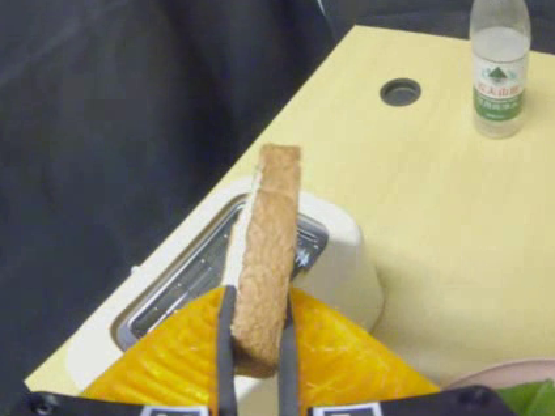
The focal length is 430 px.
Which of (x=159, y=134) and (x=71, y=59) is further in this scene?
(x=159, y=134)

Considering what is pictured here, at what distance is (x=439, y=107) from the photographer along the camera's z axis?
506 millimetres

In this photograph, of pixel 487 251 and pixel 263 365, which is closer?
pixel 263 365

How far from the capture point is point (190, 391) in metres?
0.09

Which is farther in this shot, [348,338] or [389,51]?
[389,51]

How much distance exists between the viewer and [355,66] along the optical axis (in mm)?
609

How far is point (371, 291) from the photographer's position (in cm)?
31.9

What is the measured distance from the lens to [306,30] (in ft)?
2.43

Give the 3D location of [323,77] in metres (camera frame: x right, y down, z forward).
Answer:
(0.072, -0.223, 0.616)

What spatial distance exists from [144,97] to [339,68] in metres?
0.30

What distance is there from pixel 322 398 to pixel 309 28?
784 mm

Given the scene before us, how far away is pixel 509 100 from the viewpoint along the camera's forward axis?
390 mm

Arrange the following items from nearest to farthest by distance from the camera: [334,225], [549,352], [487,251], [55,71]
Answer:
[334,225], [549,352], [487,251], [55,71]

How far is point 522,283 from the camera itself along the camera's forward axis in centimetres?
34.7

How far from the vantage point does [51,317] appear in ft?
2.11

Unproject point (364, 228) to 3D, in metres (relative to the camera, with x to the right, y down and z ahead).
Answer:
(0.090, 0.026, 0.440)

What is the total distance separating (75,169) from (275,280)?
1.706ft

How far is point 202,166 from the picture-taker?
70.2 centimetres

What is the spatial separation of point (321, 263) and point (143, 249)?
0.53 metres

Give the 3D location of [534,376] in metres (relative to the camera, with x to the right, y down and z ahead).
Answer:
(0.198, 0.164, 0.269)

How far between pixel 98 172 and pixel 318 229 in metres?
0.44

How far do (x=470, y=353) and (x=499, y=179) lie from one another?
0.699 feet

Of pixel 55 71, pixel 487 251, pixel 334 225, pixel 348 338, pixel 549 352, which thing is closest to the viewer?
pixel 348 338
